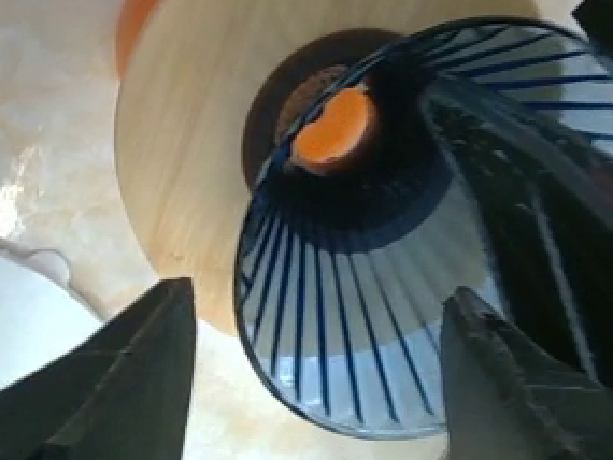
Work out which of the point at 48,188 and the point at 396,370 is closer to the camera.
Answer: The point at 396,370.
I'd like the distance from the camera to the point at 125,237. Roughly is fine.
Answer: 35 cm.
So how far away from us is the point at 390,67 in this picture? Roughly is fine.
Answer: 20 cm.
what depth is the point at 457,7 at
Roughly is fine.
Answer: 21 cm.
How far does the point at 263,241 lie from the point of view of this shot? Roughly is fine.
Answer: 20 cm.
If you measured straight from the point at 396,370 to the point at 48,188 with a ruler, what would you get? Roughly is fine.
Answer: 19 cm.
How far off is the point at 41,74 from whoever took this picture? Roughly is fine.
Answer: 32 cm.
